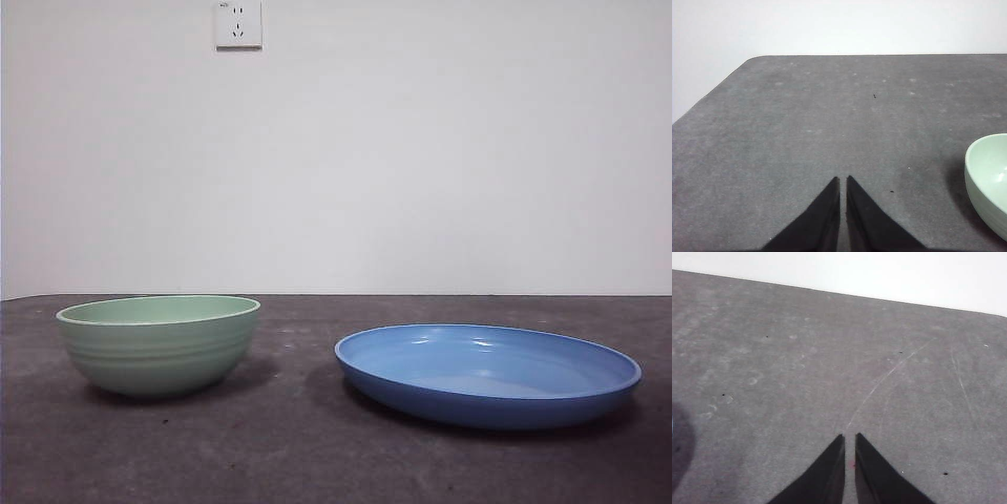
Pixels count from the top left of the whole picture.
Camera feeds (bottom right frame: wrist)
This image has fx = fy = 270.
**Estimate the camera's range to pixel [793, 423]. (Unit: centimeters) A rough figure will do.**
29 cm

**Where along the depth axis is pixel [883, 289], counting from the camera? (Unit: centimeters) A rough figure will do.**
68 cm

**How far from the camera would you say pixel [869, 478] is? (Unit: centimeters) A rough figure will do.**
8 cm

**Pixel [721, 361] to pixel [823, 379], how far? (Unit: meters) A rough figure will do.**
0.14 m

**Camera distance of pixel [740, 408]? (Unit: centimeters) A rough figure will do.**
30 cm

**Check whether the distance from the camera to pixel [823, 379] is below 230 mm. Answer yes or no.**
no

